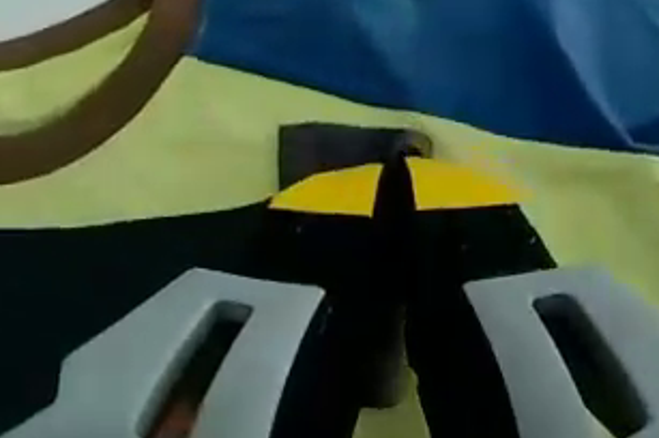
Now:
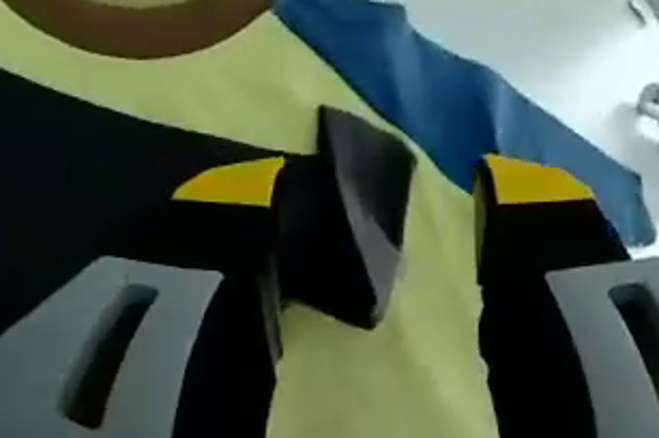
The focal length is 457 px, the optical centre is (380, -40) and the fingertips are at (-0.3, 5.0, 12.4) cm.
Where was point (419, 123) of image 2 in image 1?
[429, 81]
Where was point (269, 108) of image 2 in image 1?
[215, 158]
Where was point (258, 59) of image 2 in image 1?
[186, 110]
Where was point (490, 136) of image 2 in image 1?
[548, 40]
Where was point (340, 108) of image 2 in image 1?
[303, 122]
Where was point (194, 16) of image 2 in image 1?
[102, 102]
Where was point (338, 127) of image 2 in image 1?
[297, 149]
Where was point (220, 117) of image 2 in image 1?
[161, 192]
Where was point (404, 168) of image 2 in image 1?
[399, 163]
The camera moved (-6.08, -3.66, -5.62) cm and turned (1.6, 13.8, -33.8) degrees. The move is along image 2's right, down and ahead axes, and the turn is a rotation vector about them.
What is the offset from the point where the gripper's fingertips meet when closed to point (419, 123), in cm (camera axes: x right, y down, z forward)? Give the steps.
In image 1: (429, 81)
Lens distortion: small
With the camera's turn undone = (429, 81) rotated by (-1.6, -13.8, 33.8) degrees = (243, 72)
Shift in x = 243 − 419 = -176 px
Pixels from centre = 243 − 380 = -137 px
Depth = (focal length × move right − pixels from centre × move ahead) ÷ shift = (457 × (-6.08) − (-137) × (-5.62)) ÷ (-176) = (-2778.56 − 769.94) ÷ (-176) = -3548.5 ÷ (-176) = 20.2 cm
Right of the camera ≈ 1.8 cm
Down from the camera ≈ 7.6 cm
Offset = (right, down, depth) − fingertips = (1.8, 7.6, 20.2) − (-0.3, 5.0, 12.4) = (2.1, 2.6, 7.8) cm
Between the fingers? no
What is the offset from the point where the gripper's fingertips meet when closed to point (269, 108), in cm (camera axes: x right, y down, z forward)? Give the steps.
In image 1: (215, 158)
Lens distortion: too large to triangulate
Estimated depth ≈ 15.1 cm
Right of the camera ≈ -3.9 cm
Down from the camera ≈ 5.2 cm
Offset = (right, down, depth) − fingertips = (-3.9, 5.2, 15.1) − (-0.3, 5.0, 12.4) = (-3.6, 0.2, 2.7) cm
Between the fingers? no
